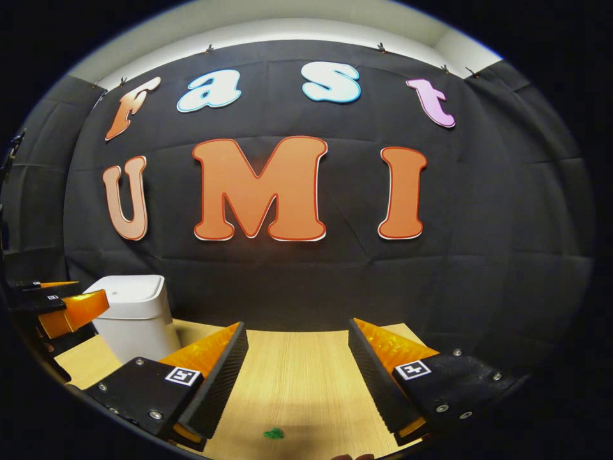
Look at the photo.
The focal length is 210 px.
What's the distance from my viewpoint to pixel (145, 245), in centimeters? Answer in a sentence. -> In camera coordinates, pixel (145, 245) has a depth of 50.6 cm.
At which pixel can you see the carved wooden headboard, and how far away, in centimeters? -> This image doesn't seem to have a carved wooden headboard in it.
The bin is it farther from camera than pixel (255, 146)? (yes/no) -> no
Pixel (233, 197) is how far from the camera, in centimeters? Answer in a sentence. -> Pixel (233, 197) is at a depth of 48.0 cm.
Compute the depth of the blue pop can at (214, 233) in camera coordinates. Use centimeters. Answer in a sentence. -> The camera can't see the blue pop can from here.
